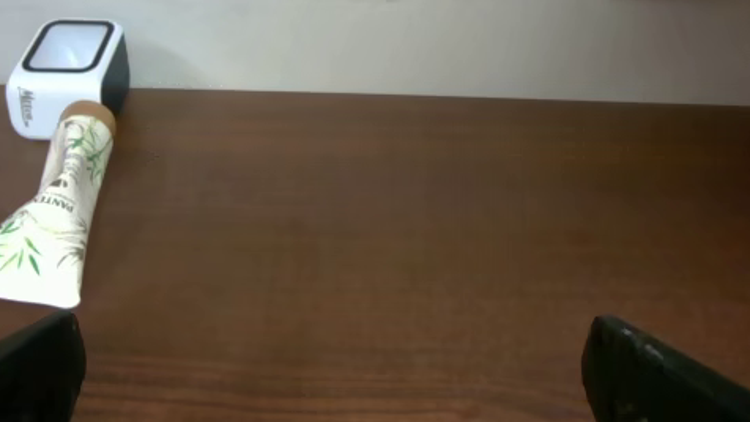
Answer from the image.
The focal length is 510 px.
Operator: Fingertips to the white tube, what's the distance?
Robot: 0.288 meters, roughly.
